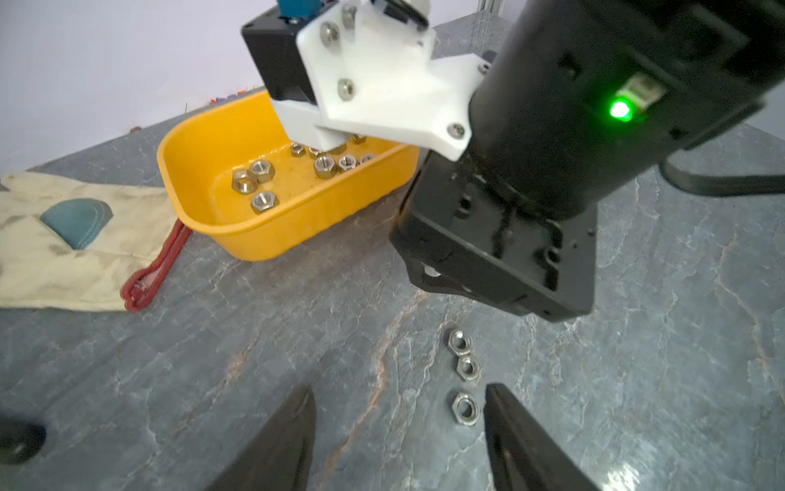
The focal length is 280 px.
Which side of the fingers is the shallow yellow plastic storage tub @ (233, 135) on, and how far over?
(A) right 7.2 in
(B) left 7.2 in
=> (B)
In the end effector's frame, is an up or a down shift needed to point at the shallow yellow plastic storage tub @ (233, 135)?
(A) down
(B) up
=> (B)
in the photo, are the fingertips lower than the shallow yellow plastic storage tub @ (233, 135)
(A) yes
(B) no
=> (A)
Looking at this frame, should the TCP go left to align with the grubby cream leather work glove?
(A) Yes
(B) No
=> (A)
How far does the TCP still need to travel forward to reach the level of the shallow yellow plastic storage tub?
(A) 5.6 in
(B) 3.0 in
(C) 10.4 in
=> (C)
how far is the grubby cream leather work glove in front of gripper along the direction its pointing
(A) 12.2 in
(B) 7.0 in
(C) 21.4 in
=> (B)
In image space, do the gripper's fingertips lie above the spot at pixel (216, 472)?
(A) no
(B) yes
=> (B)
